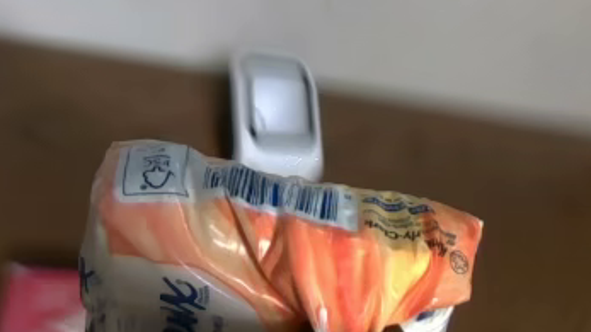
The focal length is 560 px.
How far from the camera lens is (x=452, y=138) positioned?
0.750 metres

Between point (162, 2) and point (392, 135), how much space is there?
0.321m

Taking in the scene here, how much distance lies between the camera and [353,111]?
0.695 meters

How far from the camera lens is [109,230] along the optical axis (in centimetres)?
9.6

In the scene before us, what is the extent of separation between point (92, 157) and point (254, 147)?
5.77 inches

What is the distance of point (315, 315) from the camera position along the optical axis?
8.6 centimetres

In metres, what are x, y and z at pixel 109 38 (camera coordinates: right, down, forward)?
(-0.186, -0.129, 0.573)

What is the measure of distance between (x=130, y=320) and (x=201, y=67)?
1.829ft

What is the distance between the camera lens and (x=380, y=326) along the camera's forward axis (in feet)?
0.286

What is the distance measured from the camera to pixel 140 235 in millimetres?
94

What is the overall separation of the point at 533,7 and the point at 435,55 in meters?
0.129

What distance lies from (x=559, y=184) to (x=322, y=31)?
0.449 m

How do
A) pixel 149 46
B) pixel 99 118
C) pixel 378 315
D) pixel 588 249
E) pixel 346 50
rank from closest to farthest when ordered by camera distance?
pixel 378 315 → pixel 99 118 → pixel 149 46 → pixel 346 50 → pixel 588 249

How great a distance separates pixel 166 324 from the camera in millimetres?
96

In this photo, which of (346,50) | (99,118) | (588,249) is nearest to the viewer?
(99,118)

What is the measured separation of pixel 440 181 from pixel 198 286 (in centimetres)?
63.4

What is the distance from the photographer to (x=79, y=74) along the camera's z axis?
0.559 metres

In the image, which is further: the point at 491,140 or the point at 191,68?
the point at 491,140

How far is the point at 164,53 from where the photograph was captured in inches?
23.79

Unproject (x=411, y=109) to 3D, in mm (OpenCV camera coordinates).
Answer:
(160, -77, 748)

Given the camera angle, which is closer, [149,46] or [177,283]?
[177,283]

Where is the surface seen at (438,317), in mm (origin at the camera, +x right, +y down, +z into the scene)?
(25, 27, 96)

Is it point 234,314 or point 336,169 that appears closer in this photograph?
point 234,314
